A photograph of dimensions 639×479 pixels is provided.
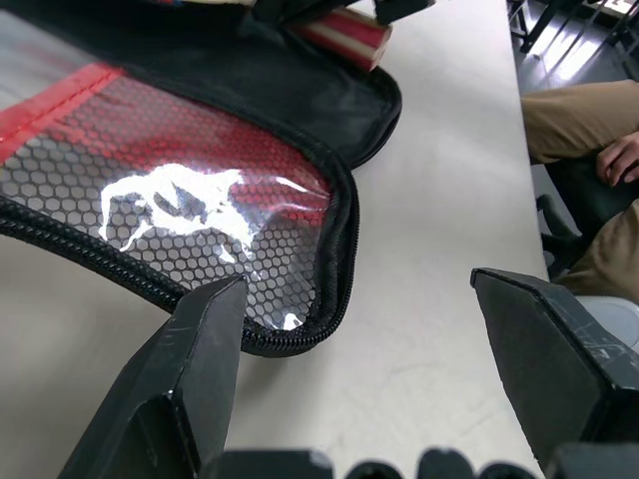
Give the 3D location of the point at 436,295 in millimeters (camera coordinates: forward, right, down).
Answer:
(186, 54, 25)

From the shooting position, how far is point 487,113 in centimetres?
29.4

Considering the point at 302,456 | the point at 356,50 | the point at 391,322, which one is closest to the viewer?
the point at 302,456

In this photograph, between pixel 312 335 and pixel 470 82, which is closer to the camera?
pixel 312 335

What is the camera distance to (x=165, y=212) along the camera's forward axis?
0.13 meters

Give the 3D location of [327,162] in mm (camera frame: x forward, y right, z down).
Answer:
(178, 3, -36)

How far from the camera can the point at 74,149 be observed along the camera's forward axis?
11.8cm

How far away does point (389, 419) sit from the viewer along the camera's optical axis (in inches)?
5.84

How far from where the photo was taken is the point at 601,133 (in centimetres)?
82.3

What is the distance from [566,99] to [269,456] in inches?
39.61

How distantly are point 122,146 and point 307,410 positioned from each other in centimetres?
11.1

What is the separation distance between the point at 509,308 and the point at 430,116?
21.1 cm

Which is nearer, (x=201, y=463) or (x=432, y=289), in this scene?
(x=201, y=463)

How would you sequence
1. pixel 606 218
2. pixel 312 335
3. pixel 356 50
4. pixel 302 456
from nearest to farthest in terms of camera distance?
pixel 302 456 < pixel 312 335 < pixel 356 50 < pixel 606 218

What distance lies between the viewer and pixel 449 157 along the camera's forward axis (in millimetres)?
251

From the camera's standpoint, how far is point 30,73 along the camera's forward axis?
186 millimetres

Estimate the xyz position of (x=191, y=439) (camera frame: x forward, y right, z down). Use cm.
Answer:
(6.3, -2.1, 3.2)

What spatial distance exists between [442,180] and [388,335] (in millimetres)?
113

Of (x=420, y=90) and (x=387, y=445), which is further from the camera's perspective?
(x=420, y=90)

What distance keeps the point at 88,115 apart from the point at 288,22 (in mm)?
155

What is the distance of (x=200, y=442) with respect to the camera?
0.216 ft

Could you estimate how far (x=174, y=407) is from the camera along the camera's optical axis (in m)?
0.06

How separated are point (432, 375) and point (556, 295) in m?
0.10
